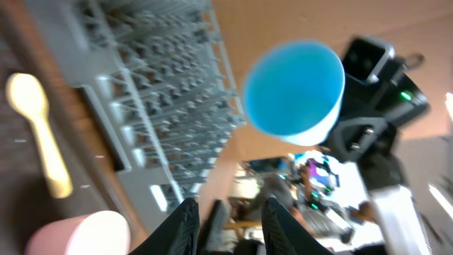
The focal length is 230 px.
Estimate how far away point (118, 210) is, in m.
0.373
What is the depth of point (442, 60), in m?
0.732
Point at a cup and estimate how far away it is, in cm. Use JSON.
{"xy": [294, 81], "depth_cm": 20.5}
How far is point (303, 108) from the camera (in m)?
0.199
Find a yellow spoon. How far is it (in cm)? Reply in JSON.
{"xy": [25, 95], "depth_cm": 27.4}
